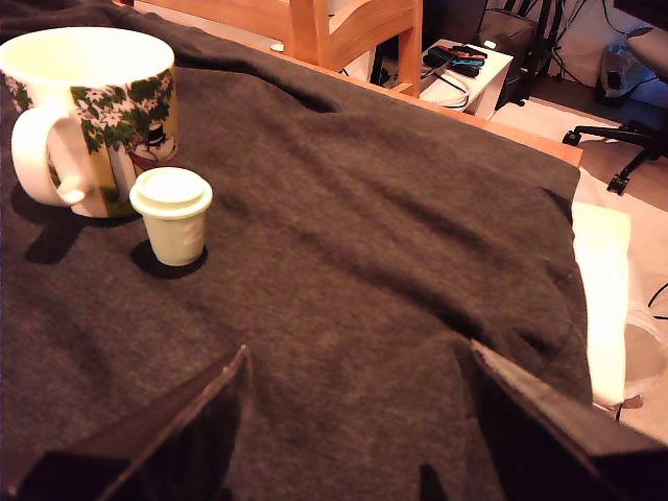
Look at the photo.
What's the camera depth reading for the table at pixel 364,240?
28 cm

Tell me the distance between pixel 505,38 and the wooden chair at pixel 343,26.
198 cm

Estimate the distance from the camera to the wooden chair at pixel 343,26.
59 cm

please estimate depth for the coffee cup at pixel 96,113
23 cm

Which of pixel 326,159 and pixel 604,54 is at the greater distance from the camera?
pixel 604,54

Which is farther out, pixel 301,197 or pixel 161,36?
pixel 161,36

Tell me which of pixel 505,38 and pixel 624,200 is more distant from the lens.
pixel 505,38

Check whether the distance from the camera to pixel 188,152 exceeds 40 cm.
no

